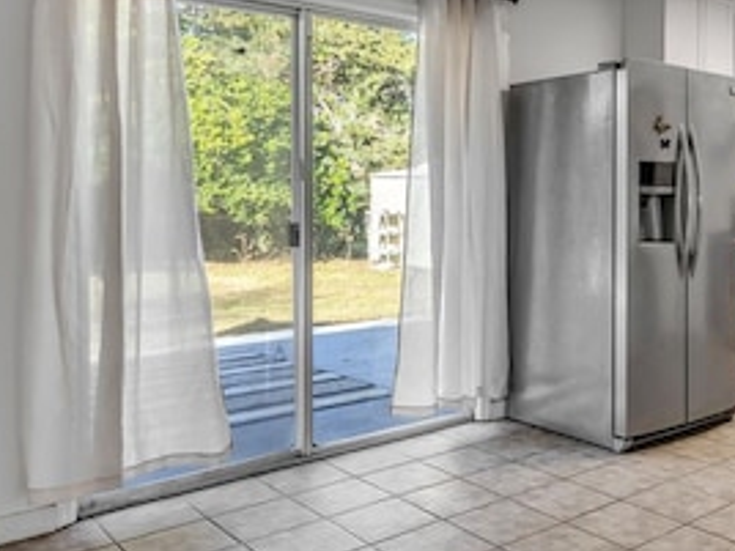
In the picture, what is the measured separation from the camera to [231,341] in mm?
3670

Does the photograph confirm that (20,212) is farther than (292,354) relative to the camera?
No

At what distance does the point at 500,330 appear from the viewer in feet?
13.5

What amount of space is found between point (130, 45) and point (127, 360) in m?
1.13

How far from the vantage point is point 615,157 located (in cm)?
357

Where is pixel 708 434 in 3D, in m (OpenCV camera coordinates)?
(1.69, 0.79, 3.87)

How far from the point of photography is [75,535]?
10.5ft

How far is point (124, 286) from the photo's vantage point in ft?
10.3

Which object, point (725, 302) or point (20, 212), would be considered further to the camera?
point (725, 302)

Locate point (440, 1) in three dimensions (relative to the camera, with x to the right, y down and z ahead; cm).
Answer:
(35, -131, 379)

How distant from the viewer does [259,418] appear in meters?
3.98

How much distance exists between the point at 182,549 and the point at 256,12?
211 cm

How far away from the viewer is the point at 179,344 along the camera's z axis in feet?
10.7

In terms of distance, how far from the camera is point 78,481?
3130 millimetres

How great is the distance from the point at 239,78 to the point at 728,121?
7.81 ft

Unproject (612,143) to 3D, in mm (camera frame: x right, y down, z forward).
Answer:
(1132, -607, 3578)

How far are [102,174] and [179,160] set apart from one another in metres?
0.27

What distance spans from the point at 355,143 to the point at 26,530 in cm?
195

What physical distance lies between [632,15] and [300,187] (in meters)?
2.40

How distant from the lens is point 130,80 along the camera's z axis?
10.1 ft
